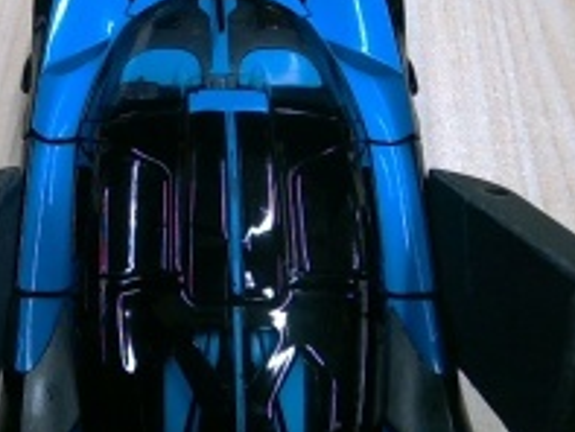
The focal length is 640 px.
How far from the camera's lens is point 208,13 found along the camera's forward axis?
10.8cm

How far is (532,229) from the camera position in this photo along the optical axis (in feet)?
0.265

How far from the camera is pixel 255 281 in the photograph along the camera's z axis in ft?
0.245

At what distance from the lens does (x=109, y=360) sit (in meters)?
0.071

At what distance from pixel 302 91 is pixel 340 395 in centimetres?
3.9

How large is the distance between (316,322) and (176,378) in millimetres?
17

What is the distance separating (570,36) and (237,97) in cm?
9.9

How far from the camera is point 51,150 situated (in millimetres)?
84

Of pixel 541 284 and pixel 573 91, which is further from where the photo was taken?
pixel 573 91

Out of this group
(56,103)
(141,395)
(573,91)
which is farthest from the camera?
(573,91)

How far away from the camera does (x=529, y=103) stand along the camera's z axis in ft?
0.466

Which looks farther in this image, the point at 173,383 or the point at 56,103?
the point at 56,103

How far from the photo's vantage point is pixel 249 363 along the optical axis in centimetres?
7.2

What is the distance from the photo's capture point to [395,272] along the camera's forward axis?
0.085 metres

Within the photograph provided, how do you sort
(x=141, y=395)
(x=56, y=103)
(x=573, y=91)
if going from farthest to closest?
(x=573, y=91)
(x=56, y=103)
(x=141, y=395)

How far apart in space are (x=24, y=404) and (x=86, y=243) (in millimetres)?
20

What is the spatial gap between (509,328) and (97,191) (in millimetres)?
52

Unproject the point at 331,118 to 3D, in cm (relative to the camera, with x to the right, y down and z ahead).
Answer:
(0.5, -1.3, 8.6)

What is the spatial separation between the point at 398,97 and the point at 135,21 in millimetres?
46

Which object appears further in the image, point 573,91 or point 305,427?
point 573,91

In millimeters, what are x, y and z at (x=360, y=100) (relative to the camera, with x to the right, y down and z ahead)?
(11, -18, 99)

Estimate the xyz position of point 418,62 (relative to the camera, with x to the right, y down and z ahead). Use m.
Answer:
(0.027, -0.033, 0.142)

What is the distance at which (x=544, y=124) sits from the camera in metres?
0.141
